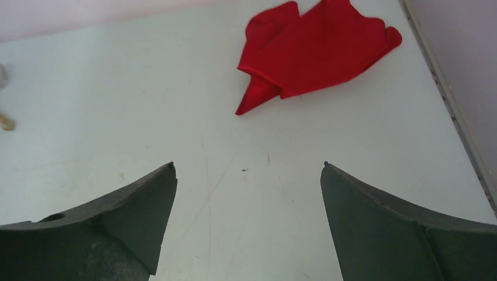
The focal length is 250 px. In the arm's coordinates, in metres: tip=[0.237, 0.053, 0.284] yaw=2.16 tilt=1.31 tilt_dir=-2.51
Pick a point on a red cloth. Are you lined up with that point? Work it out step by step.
Red cloth: at (320, 48)
Going straight down, the gripper lands at: (277, 221)
Offset right in the image ≈ 0.101 m
Offset up in the image ≈ 0.339 m
Image right, in the arm's axes = (cos(yaw), sin(yaw)) = (cos(2.16), sin(2.16)) = (-0.556, 0.831)
Image up, in the arm's axes = (-sin(yaw), cos(yaw)) = (-0.831, -0.556)
Move = offset right × image right + offset up × image up = 0.101 × (-0.556, 0.831) + 0.339 × (-0.831, -0.556) = (-0.338, -0.105) m
Target = tip + move = (0.237, 0.053) + (-0.338, -0.105) = (-0.101, -0.052) m
Length of the move = √((-0.338)² + (-0.105)²) = 0.354 m
Lined up (within 0.02 m)? 0.354 ≥ 0.02, so no
